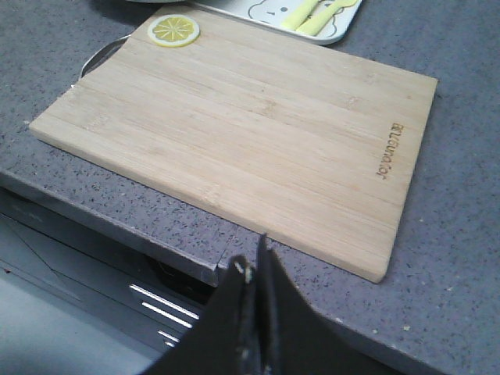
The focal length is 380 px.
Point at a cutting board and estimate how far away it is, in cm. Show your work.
Location: (287, 136)
Edges: (111, 57), (409, 182)
Apparent size = √((409 − 111)² + (182 − 57)²) = 323 px
Real size ≈ 31.6 cm
Distance from the camera = focal length × real size / apparent size = 380 × 31.6 / 323 = 37.2 cm
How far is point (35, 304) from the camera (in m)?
1.06
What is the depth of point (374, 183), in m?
0.32
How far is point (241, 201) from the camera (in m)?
0.31
